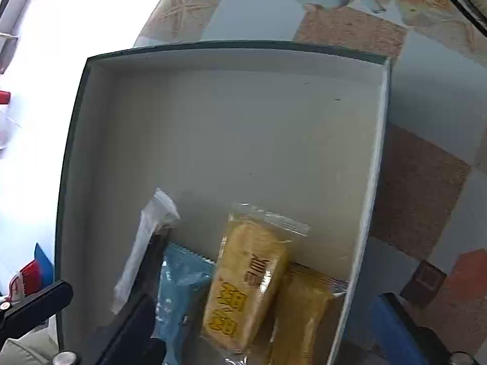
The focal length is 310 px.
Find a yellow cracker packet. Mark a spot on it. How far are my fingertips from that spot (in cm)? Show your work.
Where the fingertips would meet: pixel (261, 299), depth ≈ 12.9 cm
Yellow cracker packet: pixel (247, 285), depth ≈ 16.7 cm
Forward = object depth − fingertip depth = 16.7 − 12.9 = 3.8 cm
Right of the fingertips ≈ -0.8 cm
Down from the fingertips ≈ 0.2 cm
Straight-line distance = √(forward² + right² + down²) = √(3.8² + (-0.8)² + 0.2²) = 3.9 cm
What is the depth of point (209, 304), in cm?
17.7
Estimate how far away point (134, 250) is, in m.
0.200
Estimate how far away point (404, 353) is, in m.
0.088
